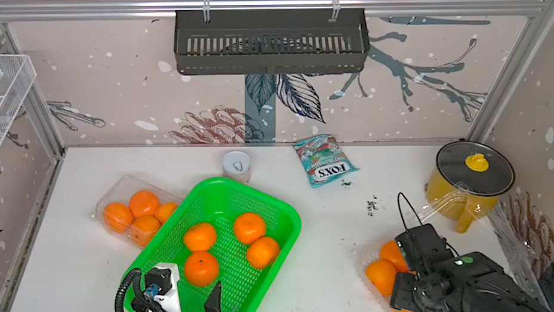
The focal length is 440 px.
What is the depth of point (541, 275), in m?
0.995
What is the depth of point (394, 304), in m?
0.784
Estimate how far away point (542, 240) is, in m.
0.975
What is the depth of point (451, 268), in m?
0.604
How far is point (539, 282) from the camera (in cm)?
100.4
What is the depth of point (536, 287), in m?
1.008
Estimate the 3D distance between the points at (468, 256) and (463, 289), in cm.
6.4
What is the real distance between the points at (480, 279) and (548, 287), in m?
0.547
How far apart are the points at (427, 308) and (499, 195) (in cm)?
40.5
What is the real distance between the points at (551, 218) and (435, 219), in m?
0.242
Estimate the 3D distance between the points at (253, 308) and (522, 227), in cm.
70.4
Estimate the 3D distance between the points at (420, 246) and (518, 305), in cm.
16.9
